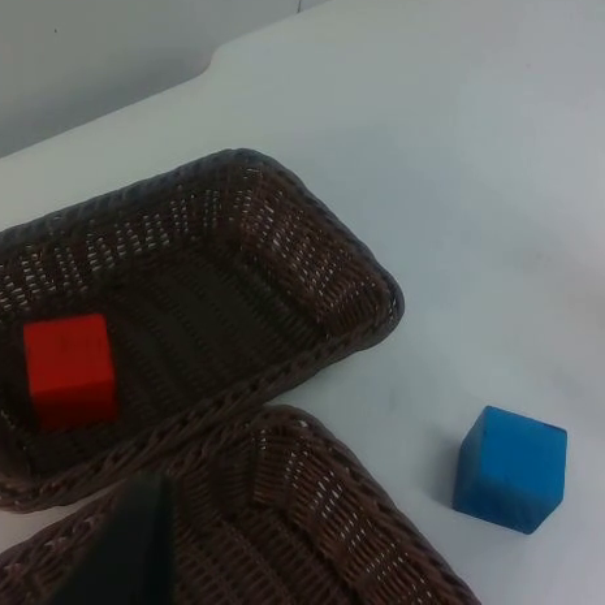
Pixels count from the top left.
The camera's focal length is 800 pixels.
[request] Spin the picture a full turn in its own plane. Which side of the red cube near (67, 350) is the blue cube near (511, 456) on then, right or left?
[reply] right
[request] If the wrist camera rolled 180 degrees about its lens axis, on which side of the red cube near (67, 350) would the blue cube near (511, 456) appear, right or left?
[reply] left
